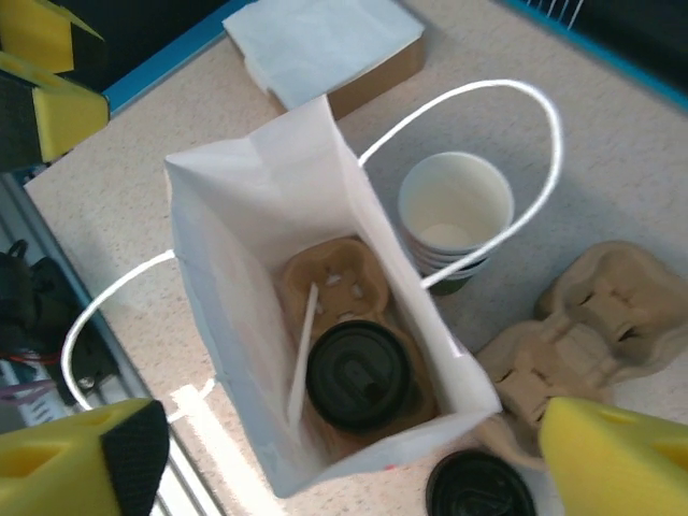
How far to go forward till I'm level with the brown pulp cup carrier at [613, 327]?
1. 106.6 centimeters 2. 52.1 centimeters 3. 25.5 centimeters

3

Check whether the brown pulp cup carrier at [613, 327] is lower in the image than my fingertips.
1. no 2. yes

1

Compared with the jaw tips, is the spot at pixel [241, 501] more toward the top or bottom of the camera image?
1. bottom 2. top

1

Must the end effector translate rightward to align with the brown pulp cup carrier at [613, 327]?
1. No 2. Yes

2

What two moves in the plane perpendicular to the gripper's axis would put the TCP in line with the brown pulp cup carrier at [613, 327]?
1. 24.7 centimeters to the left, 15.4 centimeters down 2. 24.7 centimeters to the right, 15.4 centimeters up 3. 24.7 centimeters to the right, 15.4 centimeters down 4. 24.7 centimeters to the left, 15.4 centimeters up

3

